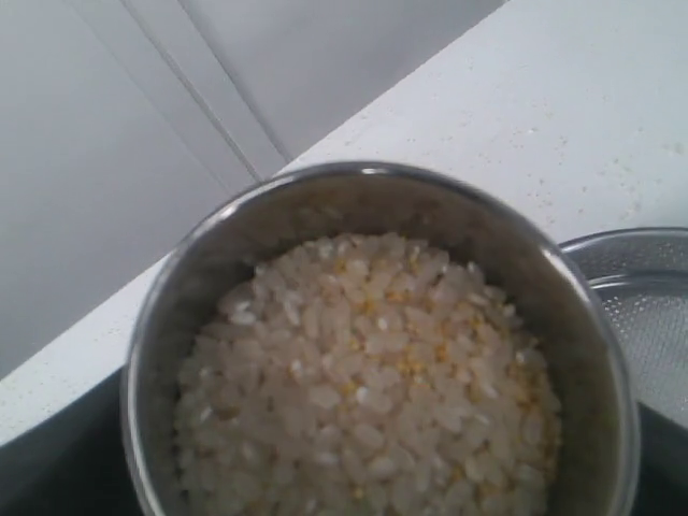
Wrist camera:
How far back from the lens is point (453,127) in metres? Answer: Close to 0.426 m.
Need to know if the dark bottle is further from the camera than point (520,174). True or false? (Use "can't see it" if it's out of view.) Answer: can't see it
How far into the scene is point (383,157), counting from the camera in metres? Answer: 0.435 m.
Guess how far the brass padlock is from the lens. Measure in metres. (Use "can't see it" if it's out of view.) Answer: can't see it
